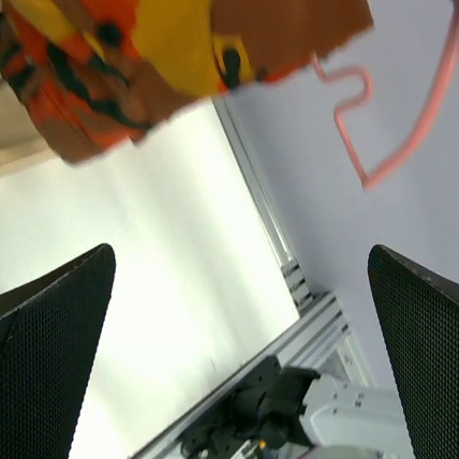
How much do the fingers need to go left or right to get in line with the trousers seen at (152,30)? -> 5.4 cm left
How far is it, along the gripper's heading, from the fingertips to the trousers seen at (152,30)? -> 16.7 cm
